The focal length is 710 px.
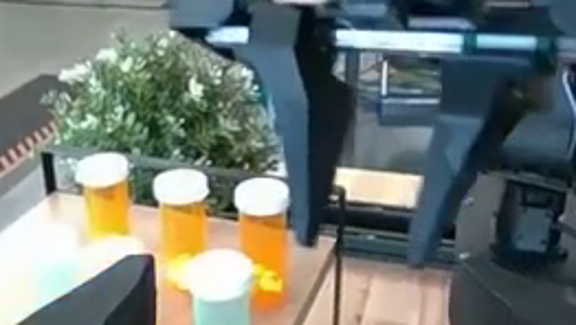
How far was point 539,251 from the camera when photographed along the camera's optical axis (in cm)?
63.2

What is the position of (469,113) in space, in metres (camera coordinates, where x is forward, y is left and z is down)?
(0.274, -0.068, -0.019)

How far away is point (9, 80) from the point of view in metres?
3.783

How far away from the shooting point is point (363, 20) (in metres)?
0.255

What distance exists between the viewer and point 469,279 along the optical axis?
4.07 inches

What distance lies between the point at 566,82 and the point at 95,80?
37.8cm

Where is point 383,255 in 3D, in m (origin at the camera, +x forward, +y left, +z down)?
(0.674, -0.089, 0.088)

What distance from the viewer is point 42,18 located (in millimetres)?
4845

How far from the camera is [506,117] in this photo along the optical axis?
0.928ft

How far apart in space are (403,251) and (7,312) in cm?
39.6

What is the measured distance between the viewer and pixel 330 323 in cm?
58.9

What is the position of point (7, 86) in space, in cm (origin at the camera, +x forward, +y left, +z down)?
(371.1, 149.2, -40.3)

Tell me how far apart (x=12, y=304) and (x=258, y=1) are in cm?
21.6

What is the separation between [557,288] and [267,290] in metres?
0.361

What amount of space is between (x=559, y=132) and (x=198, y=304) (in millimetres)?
400

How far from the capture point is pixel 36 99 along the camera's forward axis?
351.4 cm

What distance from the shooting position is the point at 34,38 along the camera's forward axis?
4449 mm

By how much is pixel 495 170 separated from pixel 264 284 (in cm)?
32.7
